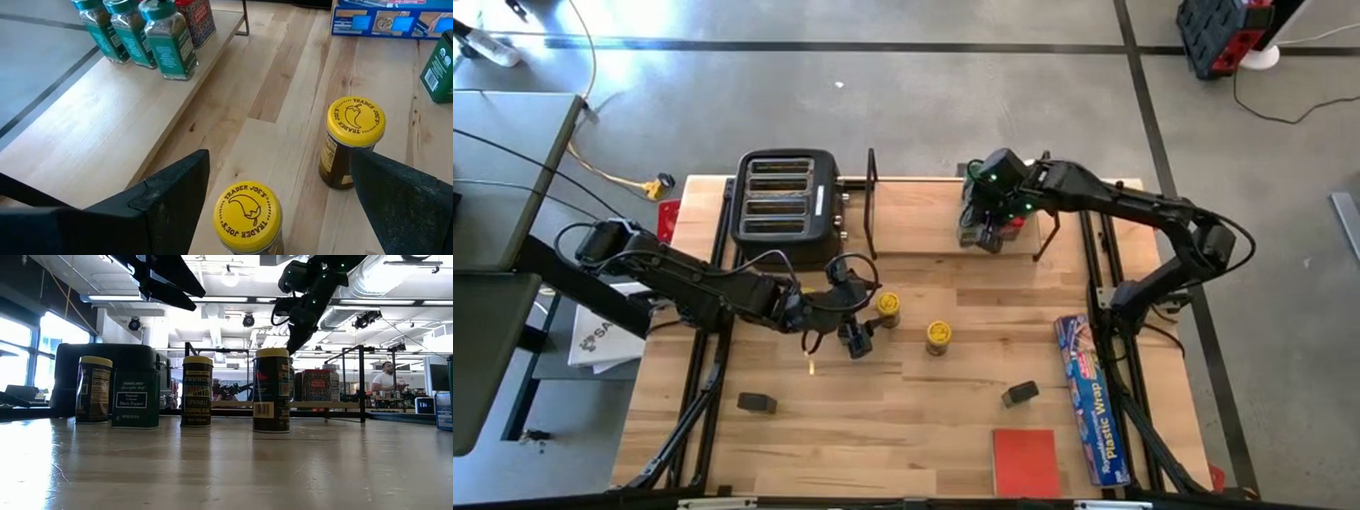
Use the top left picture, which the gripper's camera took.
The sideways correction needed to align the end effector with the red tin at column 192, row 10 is ten centimetres to the left.
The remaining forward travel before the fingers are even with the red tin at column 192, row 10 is thirty-two centimetres.
